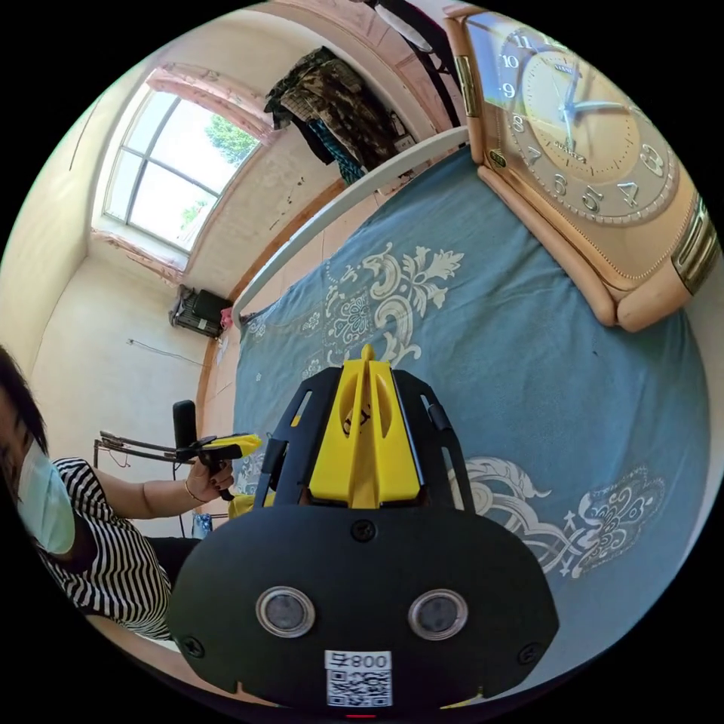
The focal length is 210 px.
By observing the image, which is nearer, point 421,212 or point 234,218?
point 421,212

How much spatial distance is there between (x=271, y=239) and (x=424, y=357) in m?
3.333

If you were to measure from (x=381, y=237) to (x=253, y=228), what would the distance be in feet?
10.044

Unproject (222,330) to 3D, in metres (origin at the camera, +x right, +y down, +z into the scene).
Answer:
(-2.722, -0.709, 3.449)

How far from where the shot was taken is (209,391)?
125.96 inches

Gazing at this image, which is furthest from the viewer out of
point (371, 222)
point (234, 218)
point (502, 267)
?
point (234, 218)

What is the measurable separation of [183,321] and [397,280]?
4321 mm

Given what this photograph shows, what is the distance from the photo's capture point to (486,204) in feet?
0.852

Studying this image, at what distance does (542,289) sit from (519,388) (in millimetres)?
129

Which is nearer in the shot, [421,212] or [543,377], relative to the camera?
[543,377]

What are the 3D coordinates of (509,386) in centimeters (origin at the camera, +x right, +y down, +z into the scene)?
(16.4, 2.1, 20.5)

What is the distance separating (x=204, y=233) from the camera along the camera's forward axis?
2.173 m

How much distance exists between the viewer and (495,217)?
0.248m

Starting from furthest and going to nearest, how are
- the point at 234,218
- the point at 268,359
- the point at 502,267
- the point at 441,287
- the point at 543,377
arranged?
1. the point at 234,218
2. the point at 268,359
3. the point at 441,287
4. the point at 502,267
5. the point at 543,377

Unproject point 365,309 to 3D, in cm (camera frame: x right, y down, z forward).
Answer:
(0.1, -10.7, 37.7)

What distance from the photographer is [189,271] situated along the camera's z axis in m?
2.677

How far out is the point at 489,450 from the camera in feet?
0.663

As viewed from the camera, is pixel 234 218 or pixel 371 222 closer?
pixel 371 222

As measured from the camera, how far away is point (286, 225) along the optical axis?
245.7 cm

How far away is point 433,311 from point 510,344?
118mm

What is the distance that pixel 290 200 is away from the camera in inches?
82.85

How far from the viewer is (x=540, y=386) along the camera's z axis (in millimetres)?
183

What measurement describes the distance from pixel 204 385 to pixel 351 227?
12.193 ft
